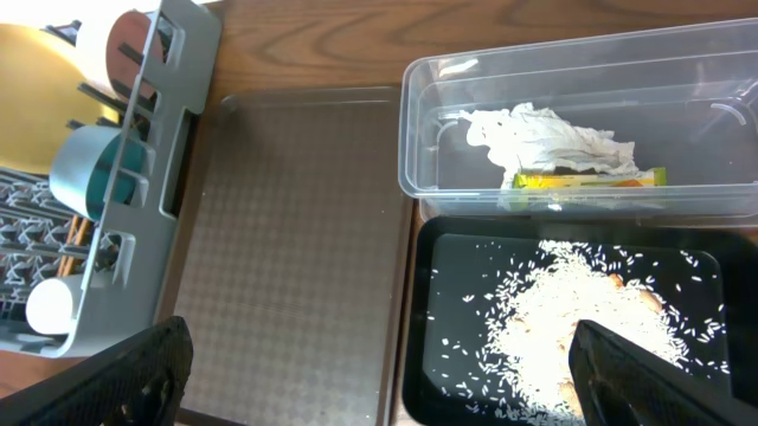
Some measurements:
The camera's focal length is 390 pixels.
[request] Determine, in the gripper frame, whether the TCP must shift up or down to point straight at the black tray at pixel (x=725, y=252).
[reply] Down.
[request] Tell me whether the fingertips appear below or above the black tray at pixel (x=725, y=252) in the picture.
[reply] Below.
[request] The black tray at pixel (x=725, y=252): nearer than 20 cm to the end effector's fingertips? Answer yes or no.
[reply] No.
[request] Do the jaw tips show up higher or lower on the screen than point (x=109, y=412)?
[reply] Higher.
